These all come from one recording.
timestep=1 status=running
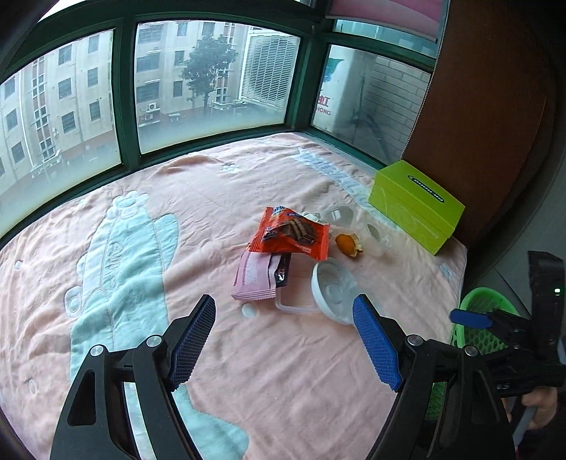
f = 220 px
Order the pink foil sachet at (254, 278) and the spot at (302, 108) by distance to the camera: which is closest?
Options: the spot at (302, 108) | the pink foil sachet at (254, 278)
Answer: the pink foil sachet at (254, 278)
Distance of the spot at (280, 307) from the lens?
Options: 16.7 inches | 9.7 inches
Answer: 9.7 inches
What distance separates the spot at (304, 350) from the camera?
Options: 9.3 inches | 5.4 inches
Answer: 9.3 inches
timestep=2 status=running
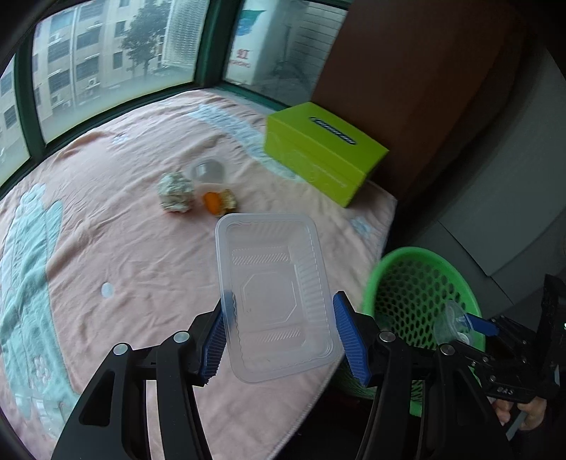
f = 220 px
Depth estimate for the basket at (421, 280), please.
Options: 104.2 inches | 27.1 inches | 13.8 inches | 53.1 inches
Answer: 13.8 inches
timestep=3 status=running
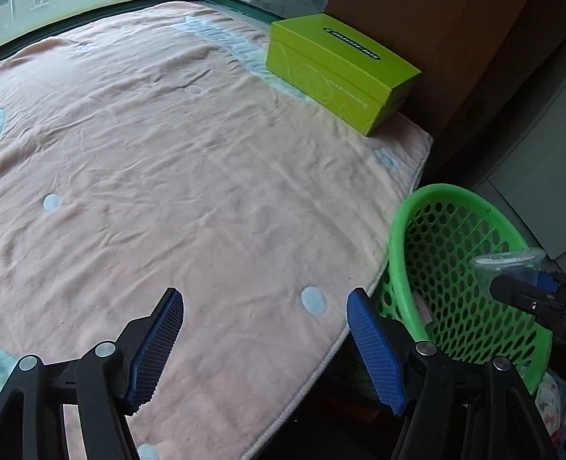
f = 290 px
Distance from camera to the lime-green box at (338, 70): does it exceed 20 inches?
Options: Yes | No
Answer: No
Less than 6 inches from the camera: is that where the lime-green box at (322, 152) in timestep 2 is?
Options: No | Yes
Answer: No
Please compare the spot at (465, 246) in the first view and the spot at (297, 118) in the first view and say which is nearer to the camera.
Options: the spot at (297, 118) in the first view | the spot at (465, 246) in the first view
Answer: the spot at (465, 246) in the first view
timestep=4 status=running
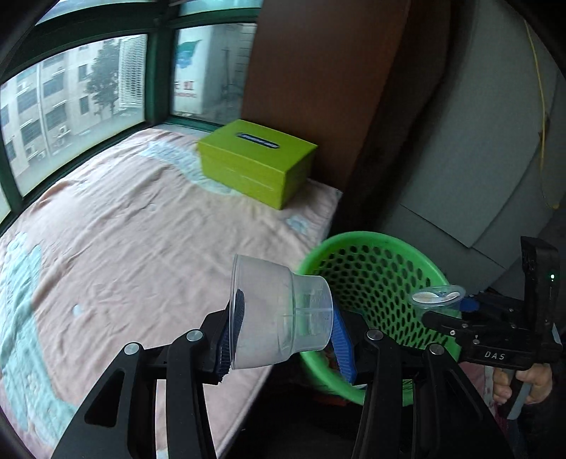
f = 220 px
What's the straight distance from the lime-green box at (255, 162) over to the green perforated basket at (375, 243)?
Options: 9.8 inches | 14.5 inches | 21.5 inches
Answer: 9.8 inches
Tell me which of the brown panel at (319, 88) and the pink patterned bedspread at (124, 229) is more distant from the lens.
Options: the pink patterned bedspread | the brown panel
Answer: the brown panel
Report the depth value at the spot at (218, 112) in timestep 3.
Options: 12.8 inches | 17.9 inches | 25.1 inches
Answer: 12.8 inches
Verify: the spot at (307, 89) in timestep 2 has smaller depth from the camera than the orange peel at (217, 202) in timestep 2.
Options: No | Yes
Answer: No
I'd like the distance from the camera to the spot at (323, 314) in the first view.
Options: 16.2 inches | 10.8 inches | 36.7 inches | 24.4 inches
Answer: 10.8 inches
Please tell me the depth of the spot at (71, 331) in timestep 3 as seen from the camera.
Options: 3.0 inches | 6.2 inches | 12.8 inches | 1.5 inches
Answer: 6.2 inches
